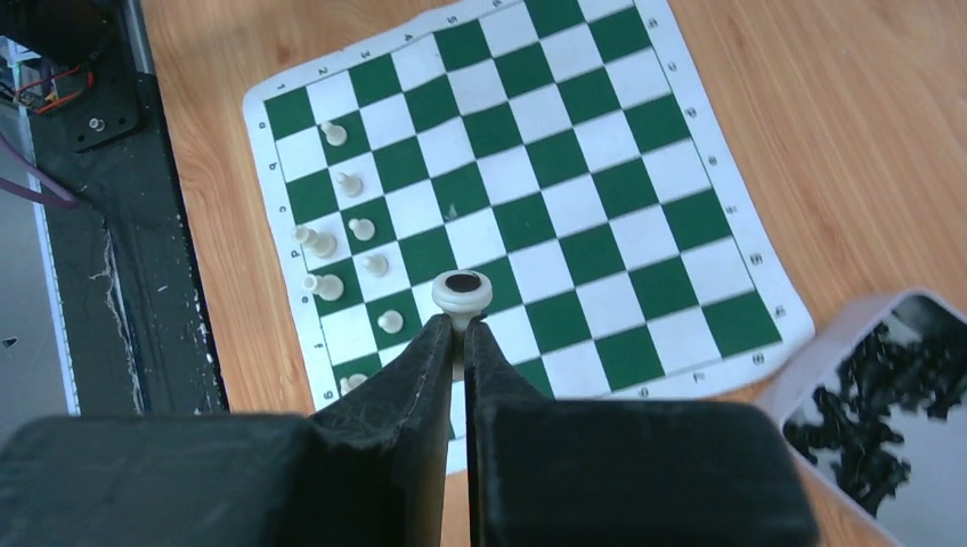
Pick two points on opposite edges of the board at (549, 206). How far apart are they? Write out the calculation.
Physical span: about 33.7 cm
Endpoints: (283, 272), (734, 161)
Span in pixels = sqrt((734 - 283)^2 + (272 - 161)^2) = 464 px
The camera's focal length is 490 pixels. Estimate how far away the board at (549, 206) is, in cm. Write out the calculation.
Depth = focal length * physical span / span in pixels = 490 * 33.7 / 464 = 35.6 cm
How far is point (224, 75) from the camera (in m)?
0.41
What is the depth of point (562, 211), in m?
0.35
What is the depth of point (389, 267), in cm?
36.3
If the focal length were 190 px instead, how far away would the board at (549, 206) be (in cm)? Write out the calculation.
Depth = focal length * physical span / span in pixels = 190 * 33.7 / 464 = 13.8 cm
